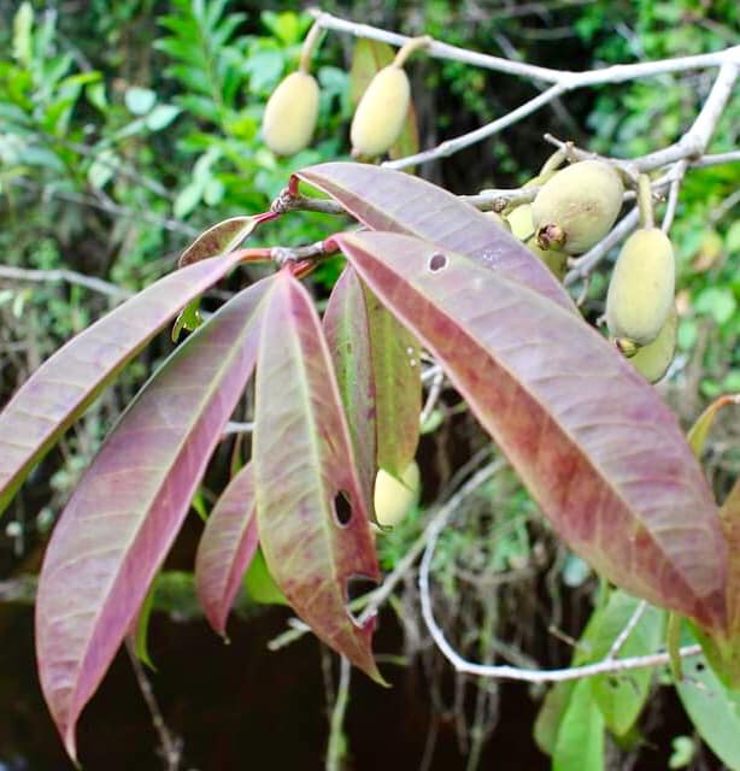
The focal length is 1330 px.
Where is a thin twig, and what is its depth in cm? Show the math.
Location: (517, 670)
Edges: (423, 607), (698, 653)
Size in pixels = sqrt((698 - 423)**2 + (653 - 607)**2) = 279 px
Physical size ~ 10.4 cm
Depth = focal length * physical size / size in pixels = 1330 * 10.4 / 279 = 49.6 cm
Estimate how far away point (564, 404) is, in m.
0.287
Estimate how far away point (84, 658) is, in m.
0.298
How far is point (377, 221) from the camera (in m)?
0.337
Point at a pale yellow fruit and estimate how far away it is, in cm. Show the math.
Location: (641, 287)
Edges: (632, 341), (653, 228)
Size in pixels = sqrt((653 - 632)**2 + (341 - 228)**2) = 115 px
Physical size ~ 3.2 cm
Depth = focal length * physical size / size in pixels = 1330 * 3.2 / 115 = 37.0 cm
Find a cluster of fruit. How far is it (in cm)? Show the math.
Location: (636, 264)
Edges: (545, 165), (673, 355)
Size in pixels = sqrt((673 - 545)**2 + (355 - 165)**2) = 229 px
Physical size ~ 6.3 cm
Depth = focal length * physical size / size in pixels = 1330 * 6.3 / 229 = 36.6 cm
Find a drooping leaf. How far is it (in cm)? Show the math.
Location: (134, 506)
Edges: (47, 701), (260, 282)
Size in pixels = sqrt((260 - 47)**2 + (701 - 282)**2) = 470 px
Physical size ~ 10.9 cm
Depth = focal length * physical size / size in pixels = 1330 * 10.9 / 470 = 30.8 cm
